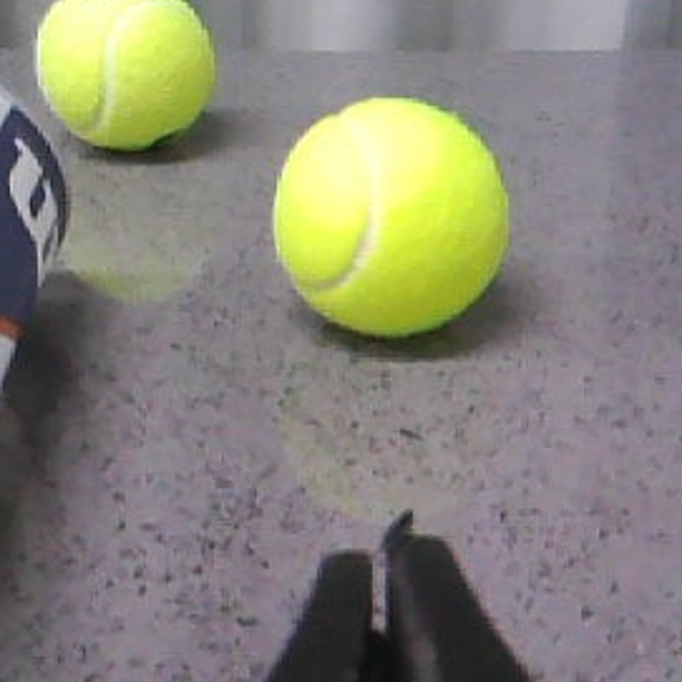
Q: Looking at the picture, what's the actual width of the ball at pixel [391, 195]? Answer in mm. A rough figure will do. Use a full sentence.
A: The real-world width of the ball at pixel [391, 195] is close to 65 millimetres.
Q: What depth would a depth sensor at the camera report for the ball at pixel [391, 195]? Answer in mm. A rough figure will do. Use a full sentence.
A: Looking through the camera, the ball at pixel [391, 195] is about 322 millimetres away.
